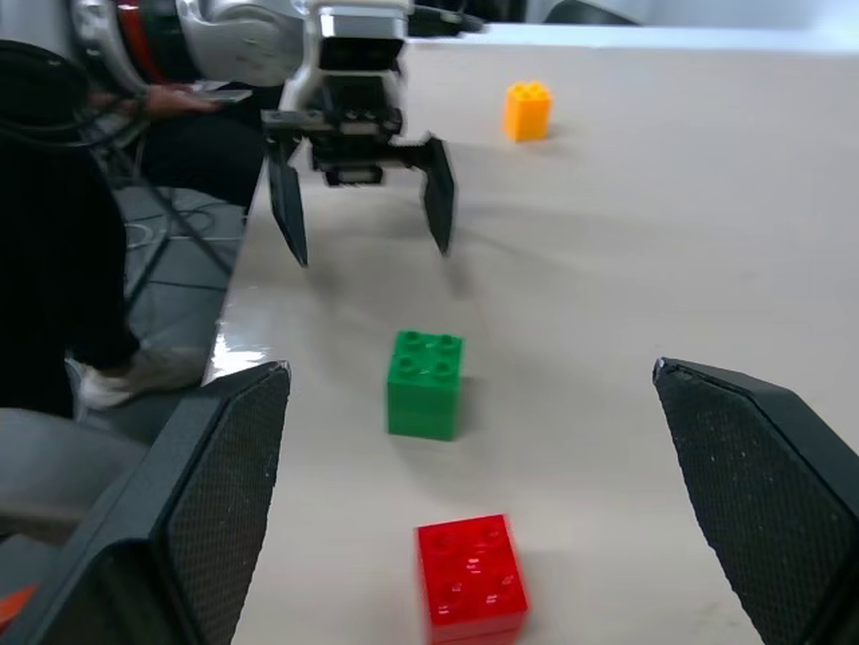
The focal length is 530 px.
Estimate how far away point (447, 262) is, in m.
0.336
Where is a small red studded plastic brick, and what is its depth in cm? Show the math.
Position in the image: (467, 577)
Edges: (422, 588), (521, 577)
Size in pixels = √((521 - 422)² + (588 - 577)²) = 100 px
True size ≈ 2.9 cm
Depth = focal length · true size / size in pixels = 530 · 2.9 / 100 = 15.4 cm
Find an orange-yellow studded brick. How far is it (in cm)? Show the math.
Position in the image: (529, 112)
Edges: (528, 82), (528, 141)
Size in pixels = 141 - 82 = 59 px
True size ≈ 4.9 cm
Depth = focal length · true size / size in pixels = 530 · 4.9 / 59 = 44.0 cm
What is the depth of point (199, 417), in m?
0.071
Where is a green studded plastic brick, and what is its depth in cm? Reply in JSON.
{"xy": [426, 383], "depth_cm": 21.4}
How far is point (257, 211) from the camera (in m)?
0.367
